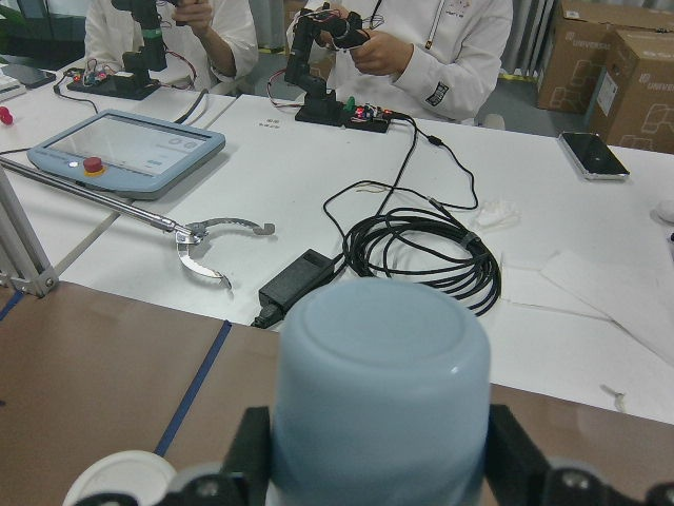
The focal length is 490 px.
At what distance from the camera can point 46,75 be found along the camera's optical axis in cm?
116.8

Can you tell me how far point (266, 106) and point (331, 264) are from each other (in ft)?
1.82

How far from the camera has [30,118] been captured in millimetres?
1018

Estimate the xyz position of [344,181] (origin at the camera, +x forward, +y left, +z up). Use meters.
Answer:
(0.866, -0.010, 0.126)

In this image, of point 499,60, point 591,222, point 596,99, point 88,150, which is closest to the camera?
point 591,222

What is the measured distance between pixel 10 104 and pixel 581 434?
122.5cm

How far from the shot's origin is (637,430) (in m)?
0.44

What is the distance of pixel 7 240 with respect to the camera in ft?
1.61

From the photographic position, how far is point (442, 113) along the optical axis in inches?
51.35

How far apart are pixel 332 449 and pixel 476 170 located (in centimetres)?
85.0

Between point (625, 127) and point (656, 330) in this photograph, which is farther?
point (625, 127)

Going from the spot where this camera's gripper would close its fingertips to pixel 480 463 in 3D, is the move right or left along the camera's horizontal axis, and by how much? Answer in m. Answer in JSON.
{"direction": "right", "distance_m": 0.027}

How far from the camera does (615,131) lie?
2.27 m

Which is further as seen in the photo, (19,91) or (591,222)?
(19,91)

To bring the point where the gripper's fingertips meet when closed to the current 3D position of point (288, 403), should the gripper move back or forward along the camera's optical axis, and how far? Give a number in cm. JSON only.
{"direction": "back", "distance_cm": 3.6}

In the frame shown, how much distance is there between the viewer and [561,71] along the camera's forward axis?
261.1cm

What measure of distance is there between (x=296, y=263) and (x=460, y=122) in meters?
0.85

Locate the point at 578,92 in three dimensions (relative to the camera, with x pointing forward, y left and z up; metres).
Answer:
(2.637, -1.292, 0.868)

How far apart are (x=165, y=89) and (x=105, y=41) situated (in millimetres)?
444

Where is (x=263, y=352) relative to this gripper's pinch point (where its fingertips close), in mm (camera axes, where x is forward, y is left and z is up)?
(340, 89, -44)

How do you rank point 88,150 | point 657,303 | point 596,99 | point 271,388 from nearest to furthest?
point 271,388, point 657,303, point 88,150, point 596,99

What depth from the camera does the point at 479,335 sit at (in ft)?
0.42

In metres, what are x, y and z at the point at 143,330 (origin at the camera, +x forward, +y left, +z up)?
(0.518, 0.207, -0.082)

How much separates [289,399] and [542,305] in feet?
1.97

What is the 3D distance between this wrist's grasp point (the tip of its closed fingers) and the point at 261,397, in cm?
32.3

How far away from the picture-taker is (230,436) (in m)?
0.43

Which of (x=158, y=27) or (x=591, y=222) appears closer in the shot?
(x=591, y=222)
